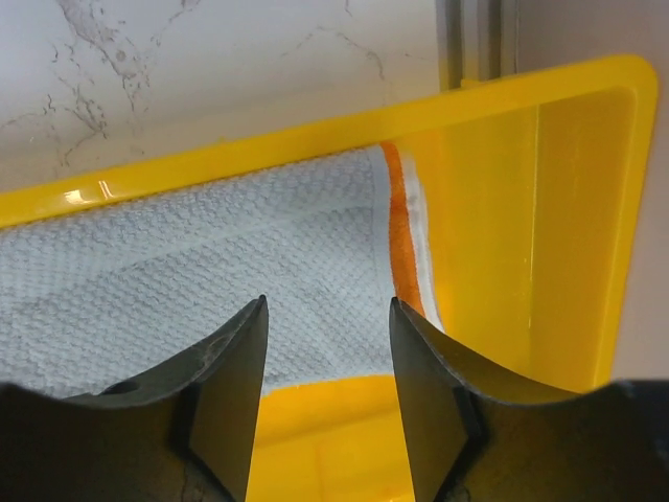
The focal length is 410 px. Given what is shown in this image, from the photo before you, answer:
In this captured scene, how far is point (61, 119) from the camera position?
194mm

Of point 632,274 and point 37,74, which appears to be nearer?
point 37,74

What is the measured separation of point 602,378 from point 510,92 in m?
0.18

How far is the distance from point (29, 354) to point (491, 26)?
0.893ft

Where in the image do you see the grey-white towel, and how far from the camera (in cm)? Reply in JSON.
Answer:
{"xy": [209, 278], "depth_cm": 16.7}

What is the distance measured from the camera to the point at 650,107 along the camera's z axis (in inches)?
6.66

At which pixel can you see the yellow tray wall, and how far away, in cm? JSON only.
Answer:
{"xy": [585, 209], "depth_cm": 20.9}

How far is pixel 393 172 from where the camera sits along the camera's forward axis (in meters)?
0.18

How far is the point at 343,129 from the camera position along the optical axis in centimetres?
15.6

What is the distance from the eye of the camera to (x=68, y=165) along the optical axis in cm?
20.3

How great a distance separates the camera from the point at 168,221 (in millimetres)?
154

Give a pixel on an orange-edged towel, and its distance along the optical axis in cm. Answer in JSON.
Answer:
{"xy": [401, 235], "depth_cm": 19.4}

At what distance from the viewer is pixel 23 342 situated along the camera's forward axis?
0.17m

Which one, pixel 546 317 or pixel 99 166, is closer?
pixel 99 166

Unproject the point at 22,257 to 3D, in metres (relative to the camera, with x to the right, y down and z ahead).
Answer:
(-0.118, 0.002, 0.153)

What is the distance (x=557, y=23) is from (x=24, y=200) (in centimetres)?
24.5

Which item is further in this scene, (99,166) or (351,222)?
(99,166)

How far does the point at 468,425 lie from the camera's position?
0.06 metres

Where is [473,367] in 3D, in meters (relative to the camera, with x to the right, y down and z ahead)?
(0.029, 0.024, 0.085)

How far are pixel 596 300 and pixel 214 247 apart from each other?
0.20m
